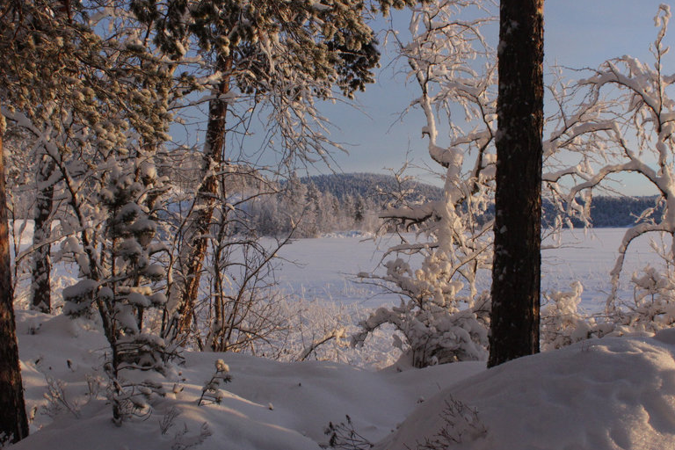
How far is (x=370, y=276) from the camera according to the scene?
10823 millimetres

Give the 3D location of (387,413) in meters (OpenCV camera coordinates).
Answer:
(0.53, 1.98, 5.49)

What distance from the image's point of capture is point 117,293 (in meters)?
3.72

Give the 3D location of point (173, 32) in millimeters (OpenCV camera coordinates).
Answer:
(-1613, -1896, 5384)

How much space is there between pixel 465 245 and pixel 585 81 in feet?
14.5

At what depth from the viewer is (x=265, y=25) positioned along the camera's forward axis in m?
5.21

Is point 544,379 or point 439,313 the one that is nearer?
point 544,379

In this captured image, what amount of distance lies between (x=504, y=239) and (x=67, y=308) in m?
3.52

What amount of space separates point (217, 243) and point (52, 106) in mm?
3857

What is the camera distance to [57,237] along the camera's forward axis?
7833mm

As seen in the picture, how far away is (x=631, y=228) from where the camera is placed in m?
8.85

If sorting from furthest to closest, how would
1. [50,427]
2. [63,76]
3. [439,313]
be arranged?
[439,313], [63,76], [50,427]

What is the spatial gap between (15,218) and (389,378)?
6.80 meters

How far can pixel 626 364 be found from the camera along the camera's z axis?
8.96 feet

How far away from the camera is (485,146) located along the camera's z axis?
11.5 metres

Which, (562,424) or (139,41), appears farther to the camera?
(139,41)

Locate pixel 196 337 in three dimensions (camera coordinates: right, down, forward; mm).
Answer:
(-2534, 2033, 9661)

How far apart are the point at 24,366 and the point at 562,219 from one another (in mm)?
11193

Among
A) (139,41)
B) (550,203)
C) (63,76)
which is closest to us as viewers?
(63,76)

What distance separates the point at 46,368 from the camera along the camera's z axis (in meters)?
6.22

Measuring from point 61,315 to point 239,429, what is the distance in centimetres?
476

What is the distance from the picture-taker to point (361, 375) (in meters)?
6.59

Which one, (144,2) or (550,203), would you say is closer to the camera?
(144,2)
